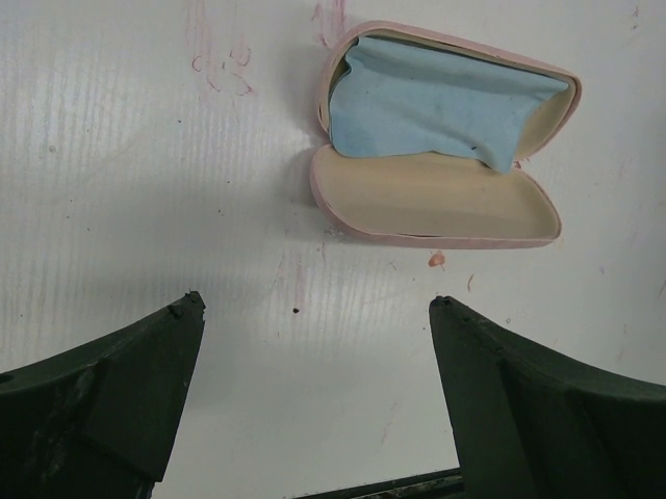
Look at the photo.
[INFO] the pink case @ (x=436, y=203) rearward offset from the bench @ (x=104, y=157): 67 millimeters
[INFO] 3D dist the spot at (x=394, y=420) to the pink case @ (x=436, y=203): 147 millimeters
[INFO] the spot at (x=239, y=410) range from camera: 227 millimeters
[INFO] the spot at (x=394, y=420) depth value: 274 millimeters
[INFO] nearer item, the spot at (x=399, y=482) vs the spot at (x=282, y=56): The spot at (x=282, y=56)
